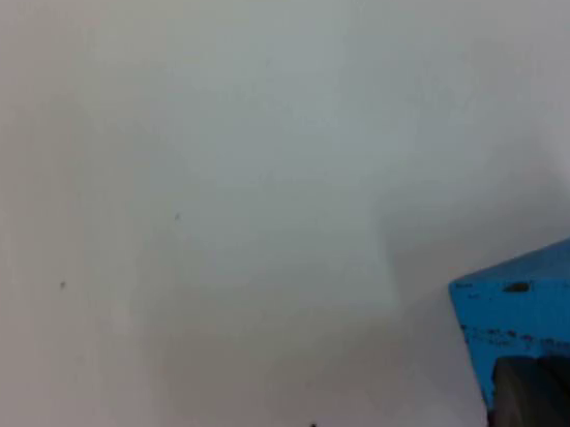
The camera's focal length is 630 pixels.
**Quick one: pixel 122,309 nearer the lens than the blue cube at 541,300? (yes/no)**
no

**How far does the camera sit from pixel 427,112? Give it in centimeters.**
About 16.6 cm.

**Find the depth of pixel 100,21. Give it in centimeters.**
The depth is 15.0 cm.

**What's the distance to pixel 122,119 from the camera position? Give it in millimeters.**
Maybe 147 mm.

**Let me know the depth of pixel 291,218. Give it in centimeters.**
Around 15.3 cm.

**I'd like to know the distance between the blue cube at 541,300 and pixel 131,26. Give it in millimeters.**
I get 108 mm.

